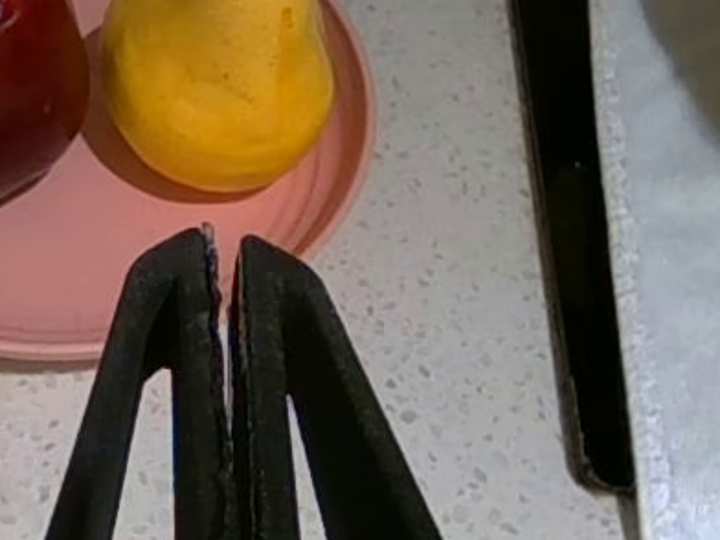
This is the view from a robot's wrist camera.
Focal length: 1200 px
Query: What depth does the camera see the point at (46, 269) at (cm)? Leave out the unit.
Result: 35.3
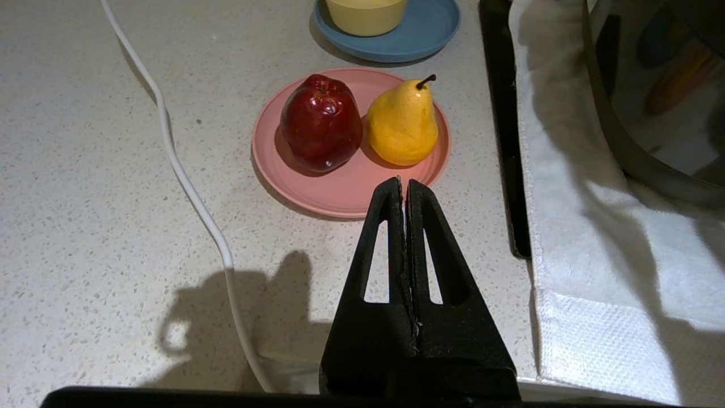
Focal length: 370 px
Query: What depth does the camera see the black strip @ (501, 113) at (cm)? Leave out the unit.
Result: 43.7
